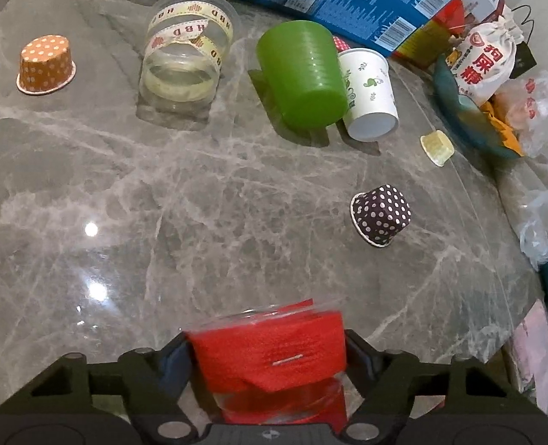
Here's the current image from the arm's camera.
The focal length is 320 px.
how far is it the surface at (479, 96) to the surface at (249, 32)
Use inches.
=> 15.0 inches.
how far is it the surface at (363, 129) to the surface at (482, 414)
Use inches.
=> 10.7 inches.
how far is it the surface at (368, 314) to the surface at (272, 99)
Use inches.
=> 7.8 inches.
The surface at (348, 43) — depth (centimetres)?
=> 44.0 centimetres.
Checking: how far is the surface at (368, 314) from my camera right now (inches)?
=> 8.5 inches.
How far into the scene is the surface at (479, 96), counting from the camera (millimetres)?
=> 423 millimetres.
